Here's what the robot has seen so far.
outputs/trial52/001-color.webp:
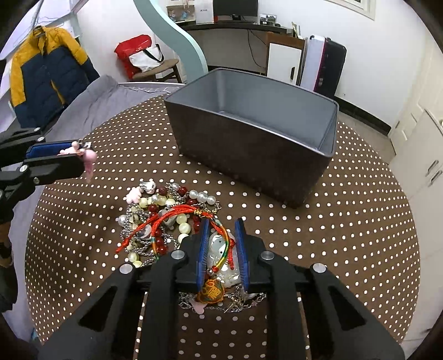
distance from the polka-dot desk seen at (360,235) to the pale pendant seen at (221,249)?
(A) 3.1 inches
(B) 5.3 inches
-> (B)
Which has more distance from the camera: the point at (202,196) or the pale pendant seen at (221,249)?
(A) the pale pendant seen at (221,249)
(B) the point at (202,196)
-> (B)
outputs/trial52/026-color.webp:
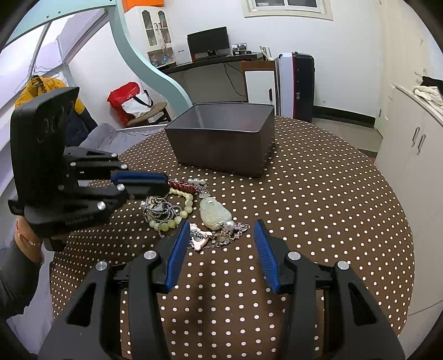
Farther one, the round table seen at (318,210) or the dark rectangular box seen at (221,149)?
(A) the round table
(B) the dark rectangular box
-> (B)
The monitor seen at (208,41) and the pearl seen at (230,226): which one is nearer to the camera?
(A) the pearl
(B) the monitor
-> (A)
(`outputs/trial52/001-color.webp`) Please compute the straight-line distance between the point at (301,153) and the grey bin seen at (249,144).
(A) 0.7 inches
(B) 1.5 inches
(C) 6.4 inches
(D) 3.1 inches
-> (B)
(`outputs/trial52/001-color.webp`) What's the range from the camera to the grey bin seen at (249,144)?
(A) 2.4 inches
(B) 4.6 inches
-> (B)
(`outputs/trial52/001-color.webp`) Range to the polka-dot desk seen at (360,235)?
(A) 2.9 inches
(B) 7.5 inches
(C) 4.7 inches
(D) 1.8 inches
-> (C)
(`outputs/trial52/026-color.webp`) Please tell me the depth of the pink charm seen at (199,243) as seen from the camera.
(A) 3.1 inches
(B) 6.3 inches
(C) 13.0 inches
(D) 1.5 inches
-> (B)
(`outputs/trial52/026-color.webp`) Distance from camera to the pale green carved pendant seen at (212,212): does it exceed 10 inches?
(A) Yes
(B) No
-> (B)
